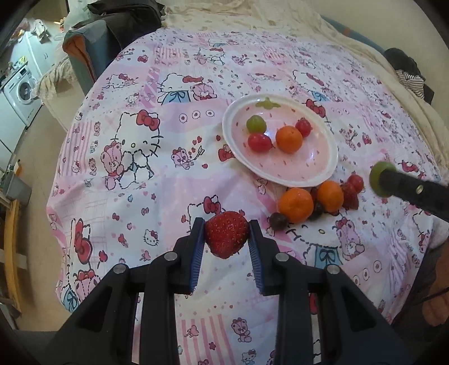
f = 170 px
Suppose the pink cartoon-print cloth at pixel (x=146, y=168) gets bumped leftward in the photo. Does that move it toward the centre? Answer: no
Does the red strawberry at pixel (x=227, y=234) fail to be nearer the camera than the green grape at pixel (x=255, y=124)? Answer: no
